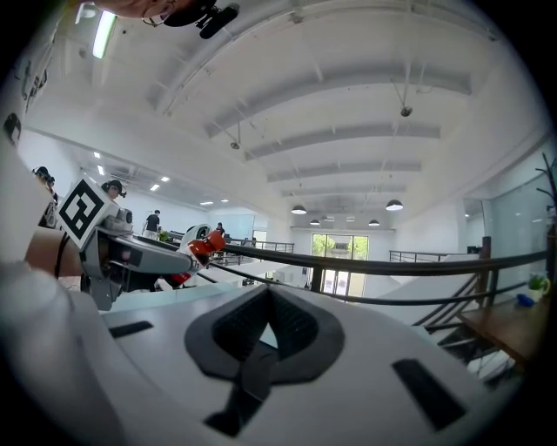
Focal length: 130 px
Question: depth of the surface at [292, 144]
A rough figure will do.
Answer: 3.3 metres.

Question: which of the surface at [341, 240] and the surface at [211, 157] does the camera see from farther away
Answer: The surface at [341, 240].

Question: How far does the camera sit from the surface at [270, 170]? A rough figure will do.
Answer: 4.9 metres.

